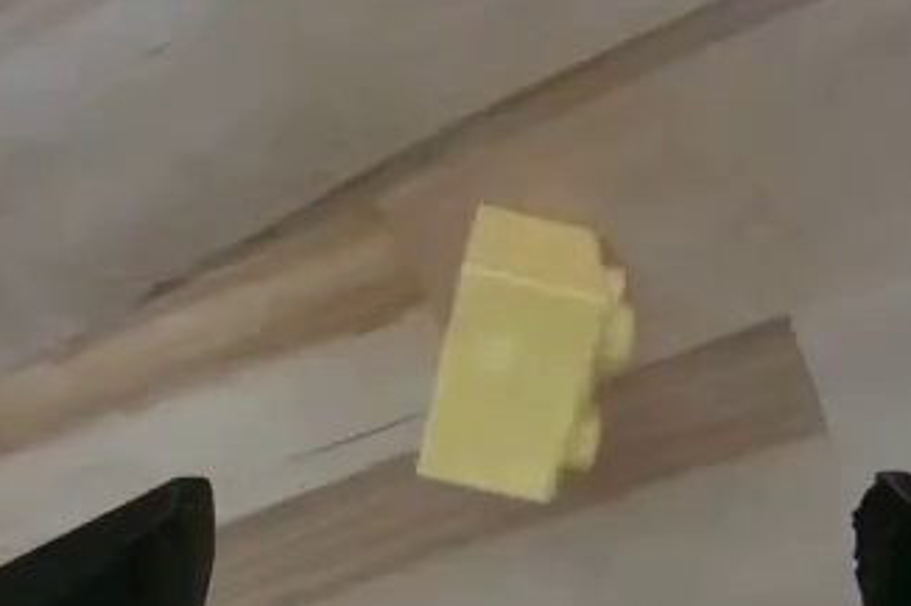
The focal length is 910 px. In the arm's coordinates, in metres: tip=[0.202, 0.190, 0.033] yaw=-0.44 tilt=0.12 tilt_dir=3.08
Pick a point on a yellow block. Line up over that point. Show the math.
Yellow block: pixel (540, 314)
Spot straight below the gripper: (533, 442)
Gap right in the picture: about 0.000 m
Gap up in the picture: about 0.019 m
Picture right, in the arm's axes = (cos(yaw), sin(yaw)) = (cos(-0.44), sin(-0.44)) = (0.905, -0.426)
Picture up, in the arm's axes = (-sin(yaw), cos(yaw)) = (0.426, 0.905)
Move = gap right * picture right + gap up * picture up = 0.000 * (0.905, -0.426) + 0.019 * (0.426, 0.905) = (0.008, 0.017) m
New position = tip + move = (0.202, 0.190) + (0.008, 0.017) = (0.210, 0.207) m
Distance to move = sqrt(0.008^2 + 0.017^2) = 0.019 m
Lined up before the move (within 0.02 m)? 0.019 < 0.02, so yes
